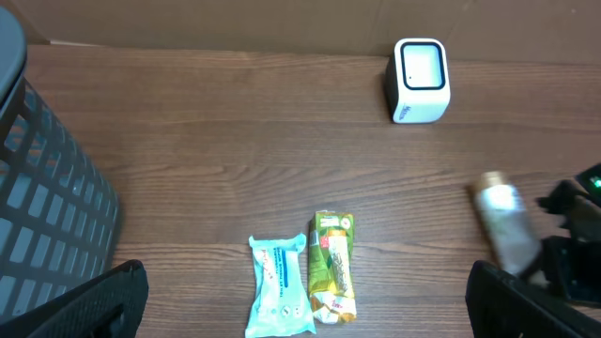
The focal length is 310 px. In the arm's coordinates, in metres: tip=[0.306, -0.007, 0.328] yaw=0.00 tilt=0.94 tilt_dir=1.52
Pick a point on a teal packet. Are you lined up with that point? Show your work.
Teal packet: pixel (280, 318)
Spot straight below the gripper: (280, 315)
Error right in the image ≈ 0.000 m
Error up in the image ≈ -0.004 m
Image right, in the arm's axes = (cos(yaw), sin(yaw)) = (cos(0.00), sin(0.00)) = (1.000, 0.000)
Image up, in the arm's axes = (-sin(yaw), cos(yaw)) = (0.000, 1.000)
Move = error right × image right + error up × image up = 0.000 × (1.000, 0.000) + (-0.004) × (0.000, 1.000) = (0.000, -0.004) m
New position = tip + move = (0.306, -0.007) + (0.000, -0.004) = (0.306, -0.011) m
Distance to move = √(0.000² + (-0.004)²) = 0.004 m
Lined up (within 0.02 m)? 0.004 < 0.02, so yes
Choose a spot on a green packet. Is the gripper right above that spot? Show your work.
Green packet: pixel (332, 224)
Spot straight below the gripper: (280, 315)
Error right in the image ≈ 0.063 m
Error up in the image ≈ 0.108 m
Image right, in the arm's axes = (cos(yaw), sin(yaw)) = (cos(0.00), sin(0.00)) = (1.000, 0.000)
Image up, in the arm's axes = (-sin(yaw), cos(yaw)) = (0.000, 1.000)
Move = error right × image right + error up × image up = 0.063 × (1.000, 0.000) + 0.108 × (0.000, 1.000) = (0.063, 0.108) m
New position = tip + move = (0.306, -0.007) + (0.063, 0.108) = (0.369, 0.101) m
Distance to move = √(0.063² + 0.108²) = 0.125 m
Lined up (within 0.02 m)? 0.125 ≥ 0.02, so no
